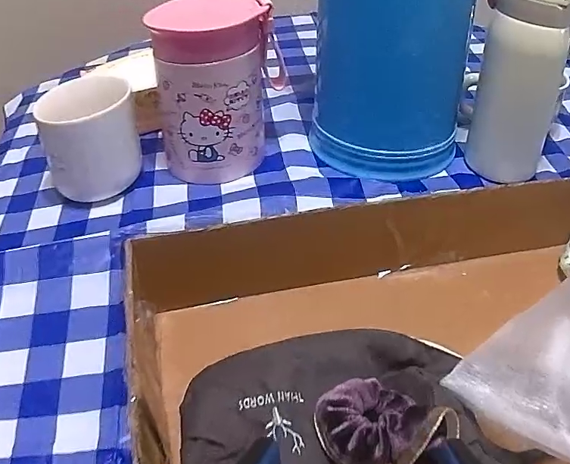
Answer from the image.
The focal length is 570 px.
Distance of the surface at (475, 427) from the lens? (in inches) 10.4 in
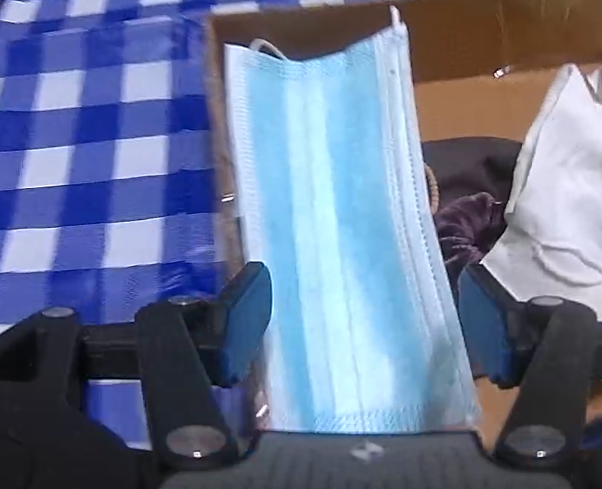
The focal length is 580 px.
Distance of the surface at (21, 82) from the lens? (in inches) 12.6 in
